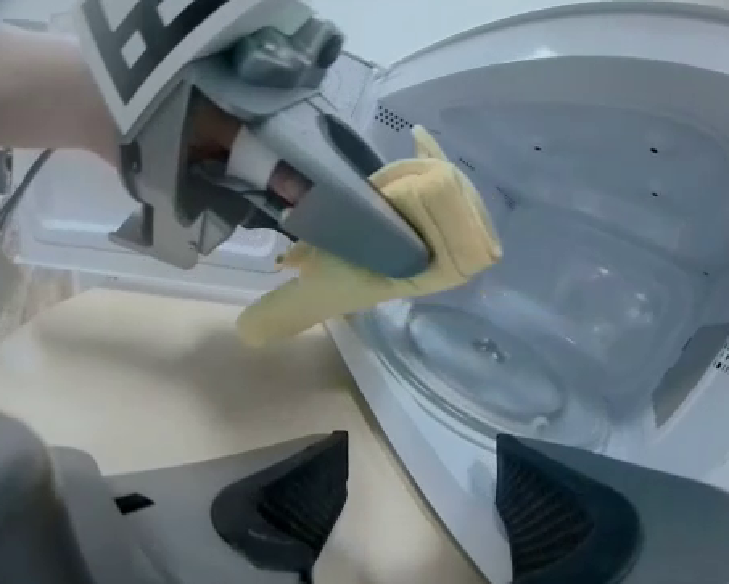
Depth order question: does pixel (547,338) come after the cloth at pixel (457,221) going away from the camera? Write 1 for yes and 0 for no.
1
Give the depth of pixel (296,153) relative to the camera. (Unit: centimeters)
about 8.2 centimeters
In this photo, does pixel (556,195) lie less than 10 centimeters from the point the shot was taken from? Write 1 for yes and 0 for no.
0
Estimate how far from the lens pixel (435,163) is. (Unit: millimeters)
about 110 millimeters
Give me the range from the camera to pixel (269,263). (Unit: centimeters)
about 25.0 centimeters
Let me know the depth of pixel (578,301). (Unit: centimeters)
about 23.5 centimeters
